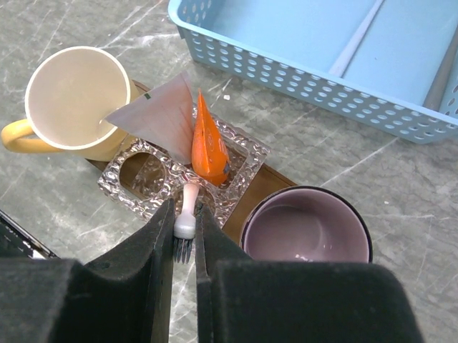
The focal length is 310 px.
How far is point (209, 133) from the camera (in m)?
0.175
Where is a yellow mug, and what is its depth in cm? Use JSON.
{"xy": [76, 100], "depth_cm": 27.7}
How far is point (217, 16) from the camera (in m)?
0.364
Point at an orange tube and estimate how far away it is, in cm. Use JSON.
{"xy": [208, 143], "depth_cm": 17.3}
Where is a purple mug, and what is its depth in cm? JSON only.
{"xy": [308, 229], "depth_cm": 28.8}
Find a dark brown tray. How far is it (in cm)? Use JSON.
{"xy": [262, 189], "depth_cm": 30.7}
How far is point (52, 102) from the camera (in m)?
0.251
